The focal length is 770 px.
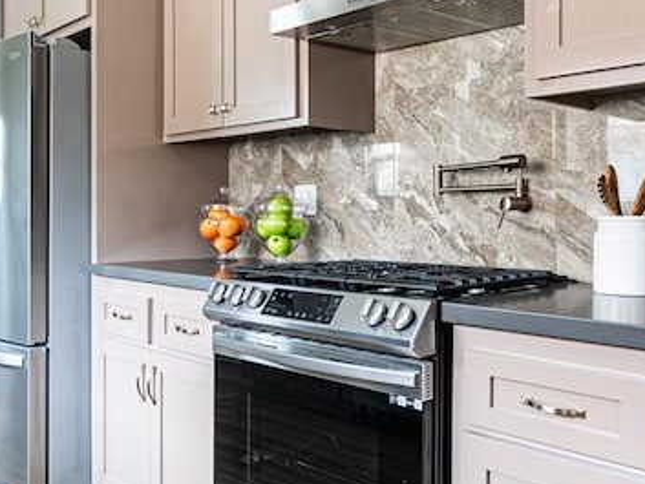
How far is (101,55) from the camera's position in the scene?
2851mm

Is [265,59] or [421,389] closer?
[421,389]

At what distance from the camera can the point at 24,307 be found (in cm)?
280

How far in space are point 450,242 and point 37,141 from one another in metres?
1.51

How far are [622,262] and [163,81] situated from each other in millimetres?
1965

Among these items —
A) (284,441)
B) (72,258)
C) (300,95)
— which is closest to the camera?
(284,441)

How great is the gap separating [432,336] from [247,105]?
1294mm

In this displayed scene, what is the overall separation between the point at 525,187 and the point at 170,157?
151cm

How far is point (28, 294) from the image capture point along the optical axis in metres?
2.79

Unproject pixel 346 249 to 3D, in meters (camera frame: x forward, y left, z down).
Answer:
(2.72, -0.09, 0.03)

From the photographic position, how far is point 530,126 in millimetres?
2113

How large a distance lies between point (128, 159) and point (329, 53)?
0.93 metres

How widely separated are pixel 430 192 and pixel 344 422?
0.90 metres

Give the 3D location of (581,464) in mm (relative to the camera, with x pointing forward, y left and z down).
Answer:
(1370, -472, 405)

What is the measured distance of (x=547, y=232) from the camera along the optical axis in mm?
2084

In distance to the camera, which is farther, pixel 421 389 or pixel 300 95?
pixel 300 95

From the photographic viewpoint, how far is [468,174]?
2.29m

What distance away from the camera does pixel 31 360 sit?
2.79m

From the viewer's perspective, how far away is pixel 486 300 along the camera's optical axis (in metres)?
1.60

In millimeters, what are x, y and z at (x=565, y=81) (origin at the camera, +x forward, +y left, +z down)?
(1704, -550, -364)

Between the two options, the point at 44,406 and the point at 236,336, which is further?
the point at 44,406

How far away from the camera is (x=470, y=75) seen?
228 centimetres

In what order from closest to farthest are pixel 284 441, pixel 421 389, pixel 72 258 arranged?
1. pixel 421 389
2. pixel 284 441
3. pixel 72 258
